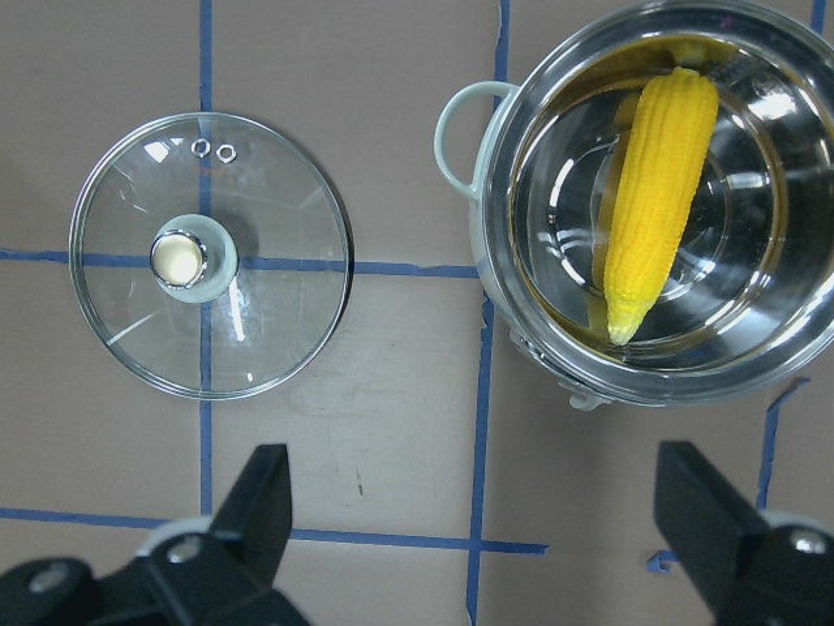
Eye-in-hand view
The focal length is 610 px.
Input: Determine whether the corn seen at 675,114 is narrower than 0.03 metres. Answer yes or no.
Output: no
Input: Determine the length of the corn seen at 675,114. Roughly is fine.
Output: 0.19 metres
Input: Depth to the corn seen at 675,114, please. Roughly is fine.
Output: 0.40 metres
